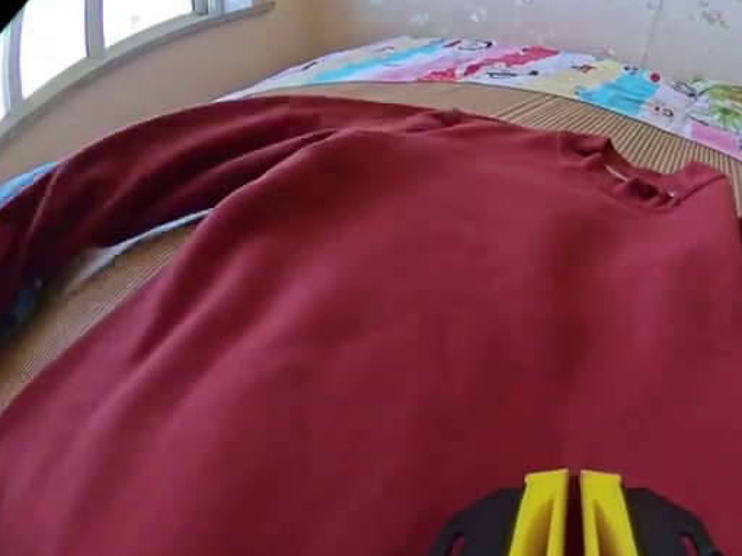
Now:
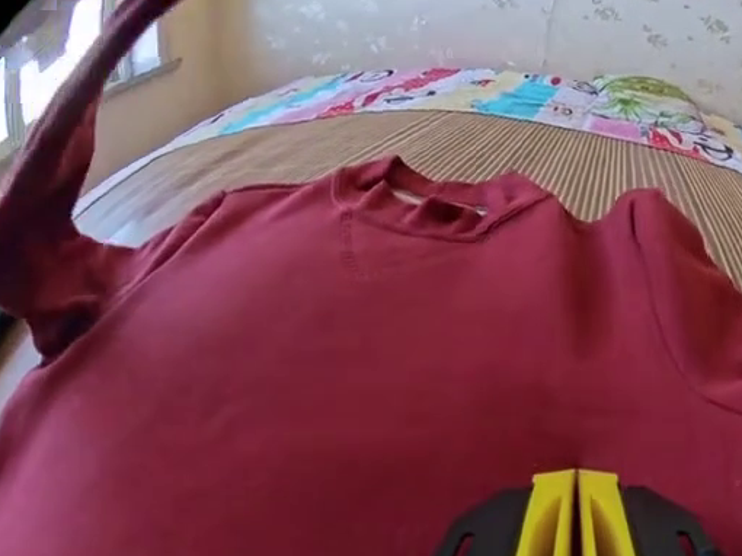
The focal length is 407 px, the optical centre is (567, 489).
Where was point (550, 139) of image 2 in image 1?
[656, 140]
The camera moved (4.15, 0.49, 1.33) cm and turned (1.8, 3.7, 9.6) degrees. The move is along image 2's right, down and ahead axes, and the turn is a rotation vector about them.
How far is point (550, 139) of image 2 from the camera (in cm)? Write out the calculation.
In image 1: (656, 140)
Lens distortion: too large to triangulate
Depth by eye ≈ 51.3 cm
